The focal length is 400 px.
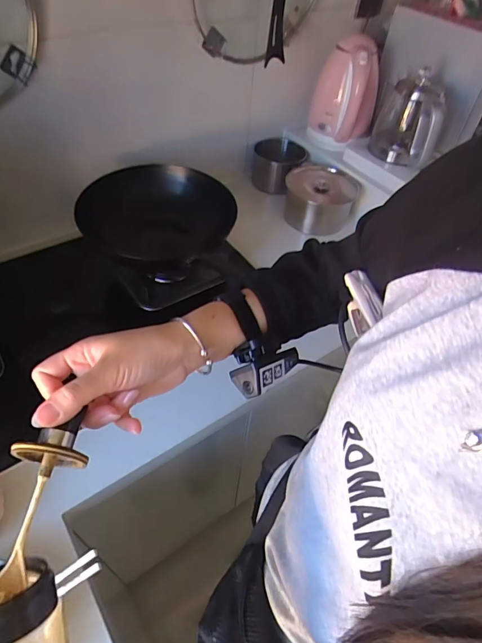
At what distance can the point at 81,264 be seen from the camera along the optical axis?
0.953m

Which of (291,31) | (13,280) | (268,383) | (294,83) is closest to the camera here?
(268,383)

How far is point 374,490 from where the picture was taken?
9.04 inches

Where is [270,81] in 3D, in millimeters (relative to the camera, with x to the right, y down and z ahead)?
(79, -640, 1069)

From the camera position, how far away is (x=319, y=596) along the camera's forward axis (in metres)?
0.290

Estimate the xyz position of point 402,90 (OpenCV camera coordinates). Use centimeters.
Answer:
(37.2, -53.0, 92.0)

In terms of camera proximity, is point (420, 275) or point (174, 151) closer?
point (420, 275)

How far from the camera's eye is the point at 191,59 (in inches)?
34.12

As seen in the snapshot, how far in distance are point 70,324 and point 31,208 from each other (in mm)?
309

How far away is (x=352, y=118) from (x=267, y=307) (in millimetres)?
859

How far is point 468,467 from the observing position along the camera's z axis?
0.649 feet

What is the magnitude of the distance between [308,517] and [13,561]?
218mm

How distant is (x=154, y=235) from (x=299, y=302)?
544mm

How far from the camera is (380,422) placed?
0.236 meters

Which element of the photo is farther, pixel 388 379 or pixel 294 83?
pixel 294 83

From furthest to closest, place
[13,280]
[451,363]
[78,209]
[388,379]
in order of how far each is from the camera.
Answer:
[13,280] → [78,209] → [388,379] → [451,363]

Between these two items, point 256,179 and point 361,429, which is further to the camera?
point 256,179

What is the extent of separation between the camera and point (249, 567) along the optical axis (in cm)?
41.1

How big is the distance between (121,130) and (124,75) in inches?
8.81

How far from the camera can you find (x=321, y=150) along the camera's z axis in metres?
1.128

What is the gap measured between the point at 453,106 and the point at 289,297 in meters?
0.842

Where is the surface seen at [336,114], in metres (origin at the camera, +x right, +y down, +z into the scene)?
(0.256, -0.555, 1.075)

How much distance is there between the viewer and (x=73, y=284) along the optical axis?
3.211 ft
